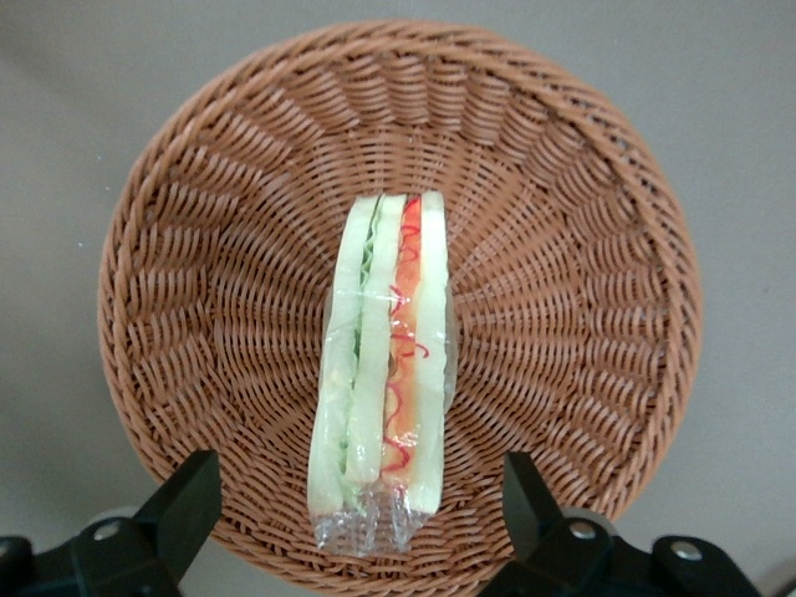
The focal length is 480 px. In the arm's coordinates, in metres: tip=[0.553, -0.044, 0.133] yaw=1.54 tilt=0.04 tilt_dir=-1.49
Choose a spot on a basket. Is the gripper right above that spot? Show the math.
Basket: pixel (585, 250)
Going straight down, the gripper lands at: (368, 447)
Gap right in the image ≈ 0.108 m
Gap up in the image ≈ 0.063 m
Image right, in the arm's axes = (cos(yaw), sin(yaw)) = (cos(1.54), sin(1.54)) = (0.031, 1.000)
Image up, in the arm's axes = (-sin(yaw), cos(yaw)) = (-1.000, 0.031)
Move = gap right · image right + gap up · image up = 0.108 · (0.031, 1.000) + 0.063 · (-1.000, 0.031) = (-0.060, 0.110) m
Goal = tip + move = (0.553, -0.044) + (-0.060, 0.110) = (0.493, 0.066) m
Distance to move = √((-0.060)² + 0.110²) = 0.125 m
Lined up (within 0.02 m)? 0.125 ≥ 0.02, so no
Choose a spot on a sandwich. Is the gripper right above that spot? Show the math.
Sandwich: pixel (381, 360)
Going straight down, the gripper lands at: (368, 447)
Gap right in the image ≈ 0.003 m
Gap up in the image ≈ 0.025 m
Image right, in the arm's axes = (cos(yaw), sin(yaw)) = (cos(1.54), sin(1.54)) = (0.031, 1.000)
Image up, in the arm's axes = (-sin(yaw), cos(yaw)) = (-1.000, 0.031)
Move = gap right · image right + gap up · image up = 0.003 · (0.031, 1.000) + 0.025 · (-1.000, 0.031) = (-0.025, 0.004) m
Goal = tip + move = (0.553, -0.044) + (-0.025, 0.004) = (0.528, -0.040) m
Distance to move = √((-0.025)² + 0.004²) = 0.025 m
Lined up (within 0.02 m)? 0.025 ≥ 0.02, so no
